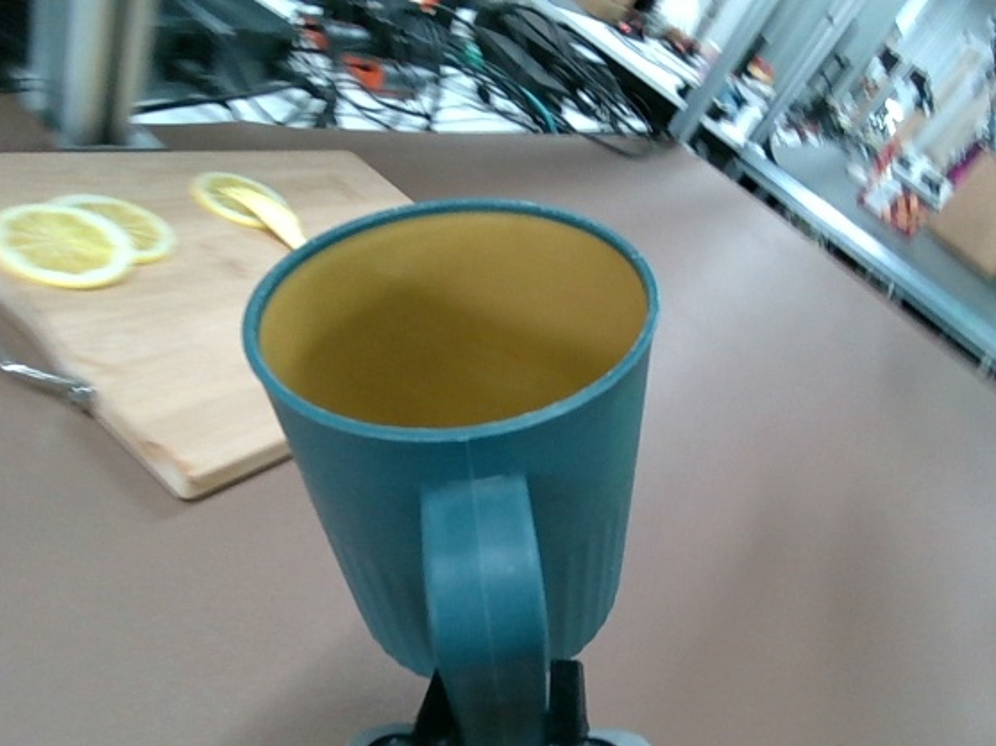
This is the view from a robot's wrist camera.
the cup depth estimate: 7.0 in
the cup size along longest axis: 4.3 in
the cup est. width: 2.7 in
